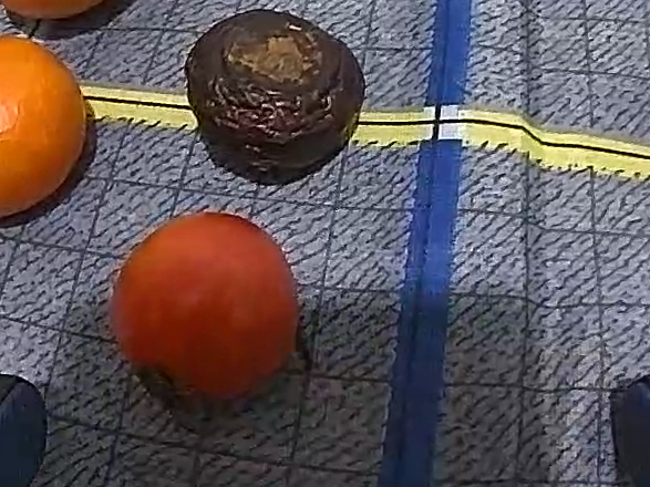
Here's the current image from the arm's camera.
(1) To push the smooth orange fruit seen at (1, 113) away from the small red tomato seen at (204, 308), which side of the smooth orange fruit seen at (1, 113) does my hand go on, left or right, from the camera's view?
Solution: right
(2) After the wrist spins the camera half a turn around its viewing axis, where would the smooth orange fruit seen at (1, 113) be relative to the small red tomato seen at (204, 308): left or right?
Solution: right
